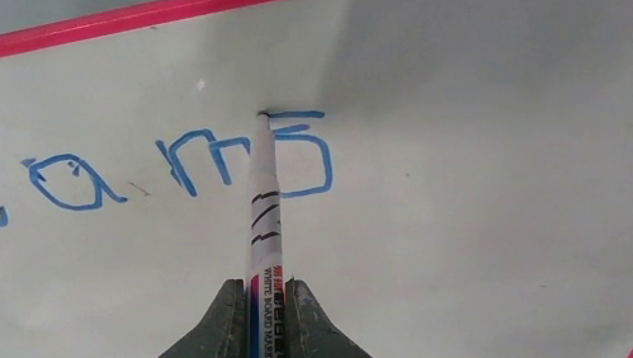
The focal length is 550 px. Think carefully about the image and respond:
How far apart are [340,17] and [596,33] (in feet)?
0.259

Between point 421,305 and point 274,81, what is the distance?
0.153m

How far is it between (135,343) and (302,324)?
220 mm

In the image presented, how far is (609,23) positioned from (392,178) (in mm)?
84

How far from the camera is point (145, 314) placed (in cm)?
27.1

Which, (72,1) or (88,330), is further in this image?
(72,1)

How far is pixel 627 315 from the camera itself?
296 mm

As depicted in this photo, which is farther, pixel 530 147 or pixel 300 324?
pixel 530 147

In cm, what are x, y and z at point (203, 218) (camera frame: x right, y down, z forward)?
(-4.7, 1.7, 22.3)

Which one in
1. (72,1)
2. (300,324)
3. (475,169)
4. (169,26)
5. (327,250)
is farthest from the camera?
(72,1)

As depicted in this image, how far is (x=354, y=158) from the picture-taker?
0.675 ft

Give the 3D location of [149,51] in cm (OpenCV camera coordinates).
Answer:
(-5.2, -3.9, 16.8)

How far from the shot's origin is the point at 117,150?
194mm

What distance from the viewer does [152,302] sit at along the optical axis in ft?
0.865

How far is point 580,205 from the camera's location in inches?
9.15

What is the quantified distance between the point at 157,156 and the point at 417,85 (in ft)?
0.311

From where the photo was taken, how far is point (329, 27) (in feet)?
0.551

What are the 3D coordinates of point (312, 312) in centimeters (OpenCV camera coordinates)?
(-0.1, 2.8, 11.2)

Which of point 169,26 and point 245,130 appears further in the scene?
point 245,130

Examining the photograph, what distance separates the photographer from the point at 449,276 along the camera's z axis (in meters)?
0.263

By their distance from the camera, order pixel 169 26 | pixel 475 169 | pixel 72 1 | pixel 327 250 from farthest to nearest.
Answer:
pixel 72 1
pixel 327 250
pixel 475 169
pixel 169 26

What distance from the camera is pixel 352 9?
165 millimetres

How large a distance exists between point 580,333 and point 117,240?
0.251 m
